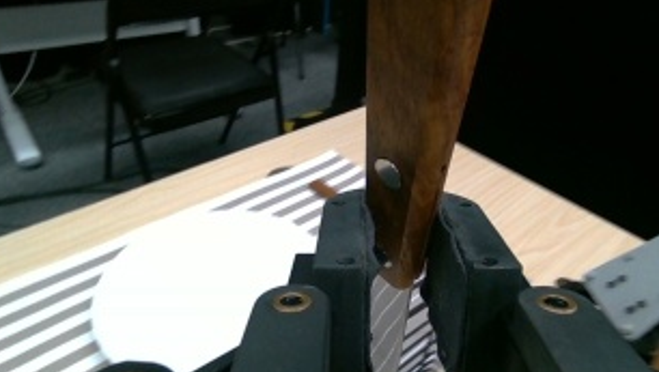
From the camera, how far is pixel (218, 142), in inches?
about 71.2 in

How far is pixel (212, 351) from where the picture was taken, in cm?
about 36.2 cm

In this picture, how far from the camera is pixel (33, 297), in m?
about 0.402 m

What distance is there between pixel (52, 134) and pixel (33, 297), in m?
about 1.651 m

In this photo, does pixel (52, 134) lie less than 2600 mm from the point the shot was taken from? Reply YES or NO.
YES

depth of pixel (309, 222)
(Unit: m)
about 0.504 m

